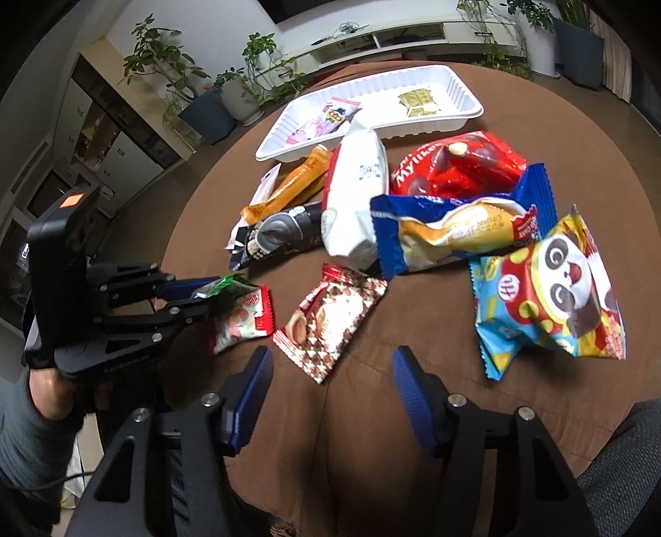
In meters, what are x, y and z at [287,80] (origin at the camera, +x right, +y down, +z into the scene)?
(-0.329, -1.552, 1.426)

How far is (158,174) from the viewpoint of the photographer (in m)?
2.332

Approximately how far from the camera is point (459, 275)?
0.144 m

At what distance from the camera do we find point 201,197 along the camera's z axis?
15.33 inches

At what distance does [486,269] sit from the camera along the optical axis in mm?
109

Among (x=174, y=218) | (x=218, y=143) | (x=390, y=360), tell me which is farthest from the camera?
(x=218, y=143)

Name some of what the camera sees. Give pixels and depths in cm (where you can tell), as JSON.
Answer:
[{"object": "panda bag", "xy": [554, 293]}, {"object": "red checkered packet", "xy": [330, 317], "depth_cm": 15.7}, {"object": "blue bag", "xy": [455, 231], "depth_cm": 12.6}, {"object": "red bag", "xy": [455, 169], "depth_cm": 14.5}, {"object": "pink packet", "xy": [326, 122], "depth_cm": 27.8}, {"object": "white tray", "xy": [380, 108], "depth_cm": 27.8}]

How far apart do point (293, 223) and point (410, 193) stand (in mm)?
87

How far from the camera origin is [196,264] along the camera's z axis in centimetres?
29.4

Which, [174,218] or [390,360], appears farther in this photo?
[174,218]

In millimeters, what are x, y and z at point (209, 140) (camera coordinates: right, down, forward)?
(-1132, -1355, 1879)

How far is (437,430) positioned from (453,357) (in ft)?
0.244

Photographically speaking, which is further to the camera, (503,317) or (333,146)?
(333,146)

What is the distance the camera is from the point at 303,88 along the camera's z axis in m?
1.478

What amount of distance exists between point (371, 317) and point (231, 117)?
7.829 ft

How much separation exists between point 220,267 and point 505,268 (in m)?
0.268

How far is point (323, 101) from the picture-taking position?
33.6cm

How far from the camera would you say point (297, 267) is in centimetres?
20.4
